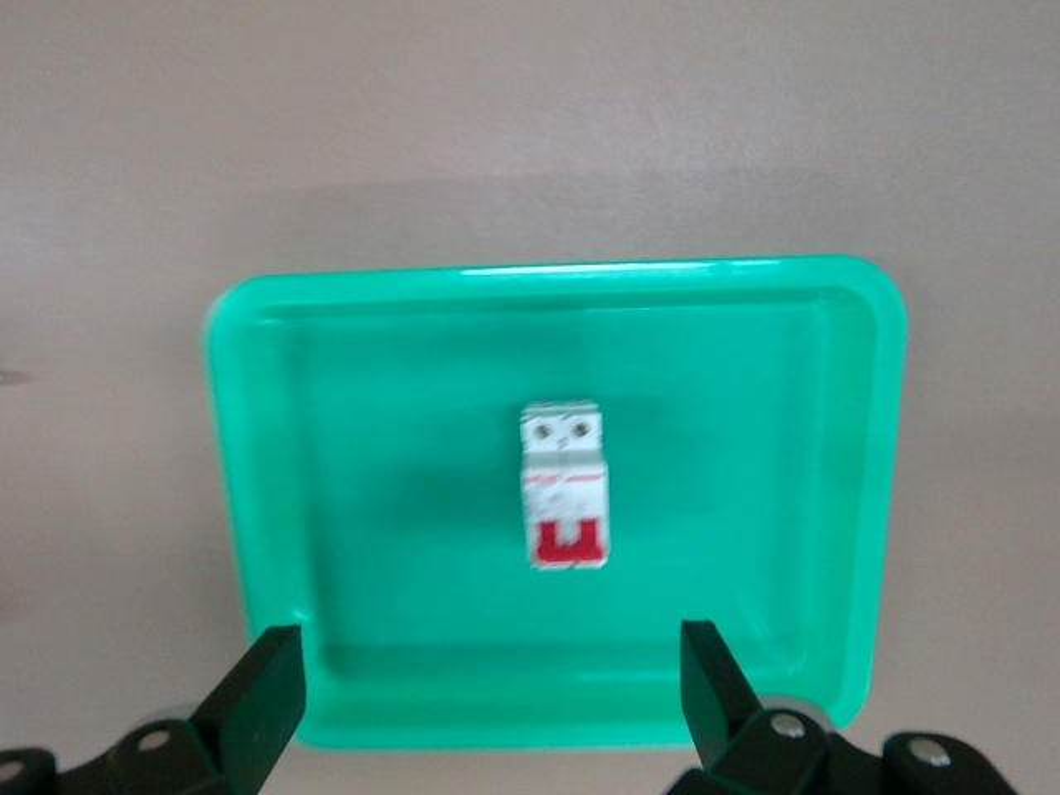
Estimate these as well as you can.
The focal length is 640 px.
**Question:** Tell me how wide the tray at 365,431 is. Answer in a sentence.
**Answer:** The breadth of the tray at 365,431 is about 13.1 inches.

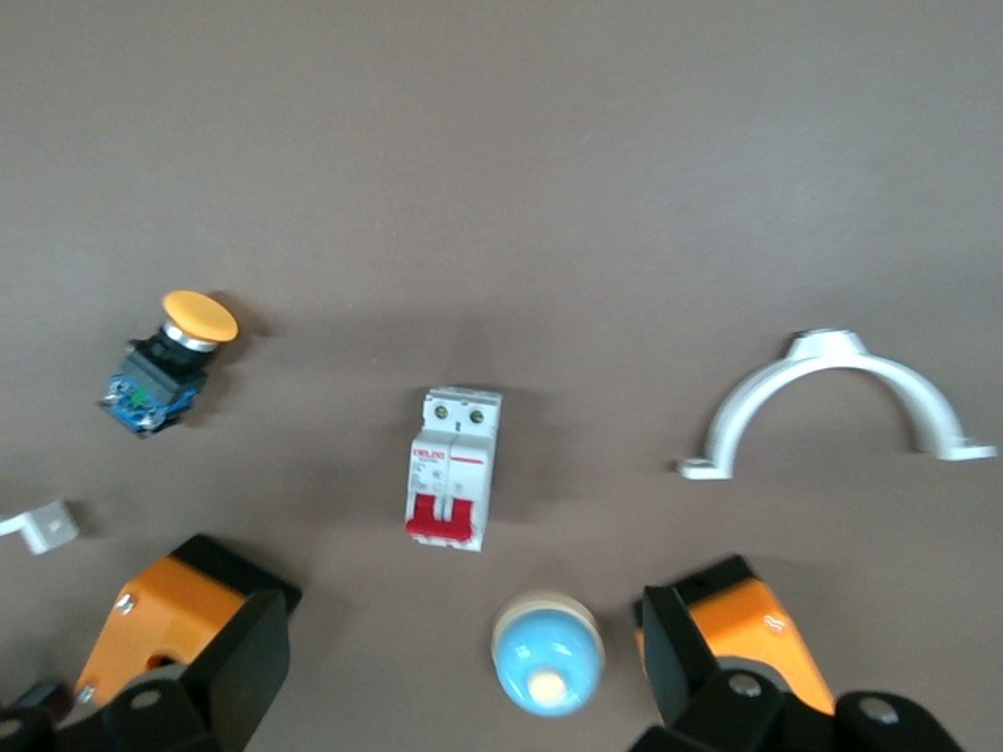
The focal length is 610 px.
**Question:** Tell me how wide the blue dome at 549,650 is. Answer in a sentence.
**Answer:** The breadth of the blue dome at 549,650 is about 2.5 inches.

